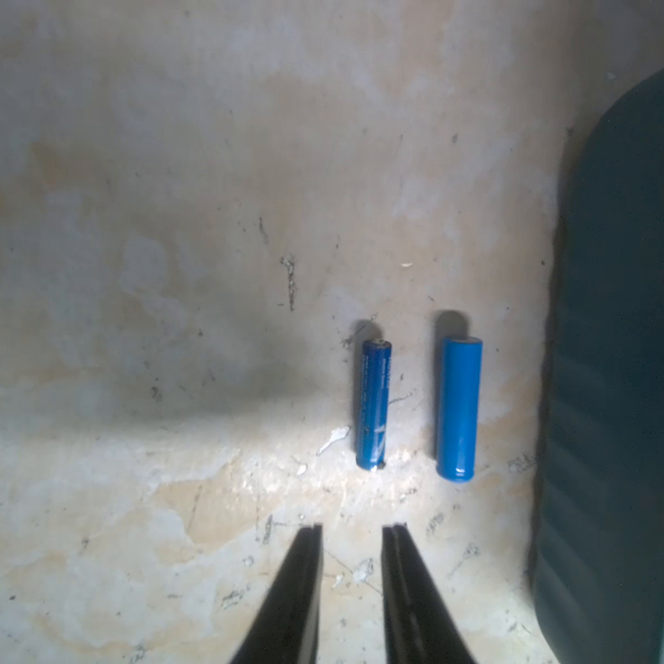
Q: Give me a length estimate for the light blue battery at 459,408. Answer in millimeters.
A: Probably 49mm.
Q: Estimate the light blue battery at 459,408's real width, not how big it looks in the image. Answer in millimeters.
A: I'd put it at 14mm.
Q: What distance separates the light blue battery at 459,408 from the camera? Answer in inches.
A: Roughly 5.1in from the viewpoint.
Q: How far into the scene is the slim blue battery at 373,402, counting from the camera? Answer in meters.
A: Around 0.126m.
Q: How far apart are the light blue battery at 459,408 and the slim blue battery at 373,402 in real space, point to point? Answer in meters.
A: Close to 0.030m.
